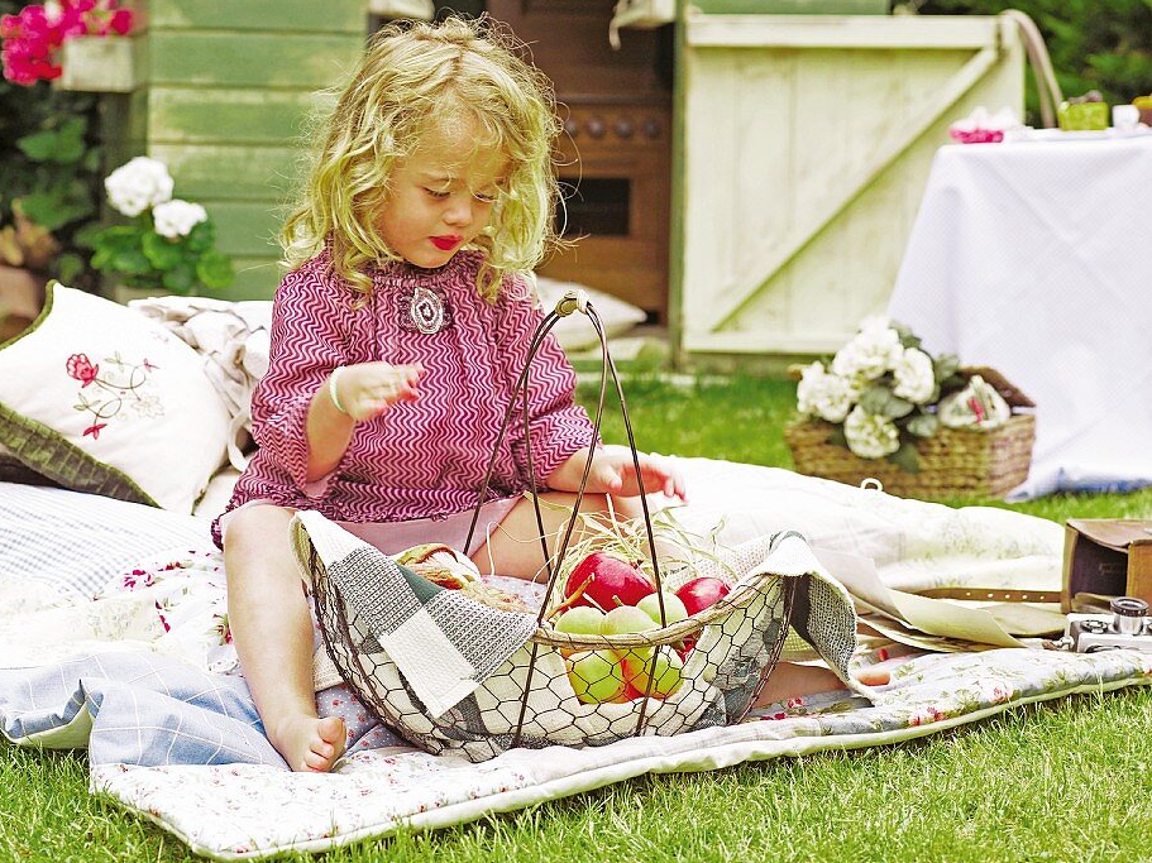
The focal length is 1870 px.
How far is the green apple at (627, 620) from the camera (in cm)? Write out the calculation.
Endpoints: (602, 628), (660, 626)
Physical span ≈ 6.9 cm
Span in pixels = √((660 - 602)² + (628 - 626)²) = 58 px
Distance from the camera = focal length × physical span / span in pixels = 1870 × 6.9 / 58 = 222.5 cm
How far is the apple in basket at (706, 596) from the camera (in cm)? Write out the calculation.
Endpoints: (685, 610), (729, 585)
Physical span ≈ 6.3 cm
Span in pixels = √((729 - 685)² + (610 - 585)²) = 51 px
Distance from the camera = focal length × physical span / span in pixels = 1870 × 6.3 / 51 = 231.0 cm
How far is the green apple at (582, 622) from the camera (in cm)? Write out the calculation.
Endpoints: (553, 619), (605, 621)
Physical span ≈ 6.3 cm
Span in pixels = √((605 - 553)² + (621 - 619)²) = 52 px
Distance from the camera = focal length × physical span / span in pixels = 1870 × 6.3 / 52 = 226.6 cm
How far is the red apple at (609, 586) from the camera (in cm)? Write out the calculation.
Endpoints: (569, 574), (653, 593)
Physical span ≈ 10.6 cm
Span in pixels = √((653 - 569)² + (593 - 574)²) = 86 px
Distance from the camera = focal length × physical span / span in pixels = 1870 × 10.6 / 86 = 230.5 cm
